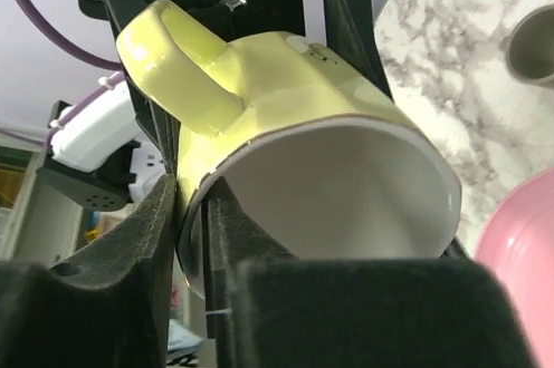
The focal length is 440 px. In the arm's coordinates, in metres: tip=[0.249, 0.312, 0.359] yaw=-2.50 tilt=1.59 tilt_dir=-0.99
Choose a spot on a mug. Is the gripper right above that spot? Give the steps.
Mug: pixel (320, 158)
Spot straight below the gripper: (348, 213)
Error right in the image: about 0.008 m (measured in the arm's xy plane; from this camera angle, the point appears left of the landing spot)
Error up in the image: about 0.018 m
Image right, in the arm's axes = (cos(yaw), sin(yaw)) = (cos(-2.50), sin(-2.50)) = (-0.801, -0.598)
Image up, in the arm's axes = (-sin(yaw), cos(yaw)) = (0.598, -0.801)
Move = error right * image right + error up * image up = 0.008 * (-0.801, -0.598) + 0.018 * (0.598, -0.801) = (0.004, -0.019) m
Goal = tip + move = (0.249, 0.312) + (0.004, -0.019) = (0.253, 0.293) m
Distance to move = sqrt(0.004^2 + (-0.019)^2) = 0.019 m
Lined up (within 0.02 m)? 0.019 < 0.02, so yes
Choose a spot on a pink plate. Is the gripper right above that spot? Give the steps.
Pink plate: pixel (524, 239)
Spot straight below the gripper: (348, 213)
Error right in the image: about -0.092 m (measured in the arm's xy plane; from this camera angle, the point appears right of the landing spot)
Error up in the image: about 0.080 m (measured in the arm's xy plane; from this camera angle, the point appears below the landing spot)
Image right, in the arm's axes = (cos(yaw), sin(yaw)) = (cos(-2.50), sin(-2.50)) = (-0.801, -0.598)
Image up, in the arm's axes = (-sin(yaw), cos(yaw)) = (0.598, -0.801)
Move = error right * image right + error up * image up = -0.092 * (-0.801, -0.598) + 0.080 * (0.598, -0.801) = (0.122, -0.009) m
Goal = tip + move = (0.249, 0.312) + (0.122, -0.009) = (0.371, 0.303) m
Distance to move = sqrt(0.122^2 + (-0.009)^2) = 0.122 m
Lined up (within 0.02 m)? 0.122 >= 0.02, so no
